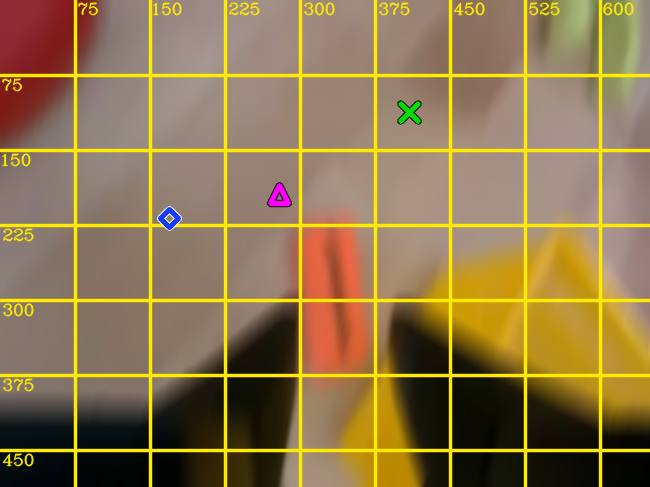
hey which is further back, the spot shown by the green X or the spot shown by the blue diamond the spot shown by the green X
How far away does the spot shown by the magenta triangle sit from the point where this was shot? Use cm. 16.0 centimeters
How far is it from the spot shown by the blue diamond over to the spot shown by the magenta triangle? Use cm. 4.0 centimeters
